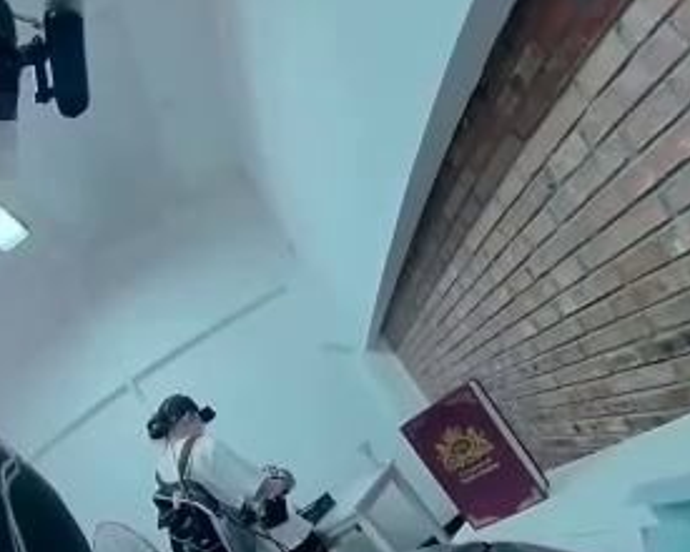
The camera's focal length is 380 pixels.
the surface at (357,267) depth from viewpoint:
1.67 m
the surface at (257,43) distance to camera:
1.52 m
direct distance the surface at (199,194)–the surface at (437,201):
2.36 m
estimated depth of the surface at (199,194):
3.00 m
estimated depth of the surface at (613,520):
0.28 m
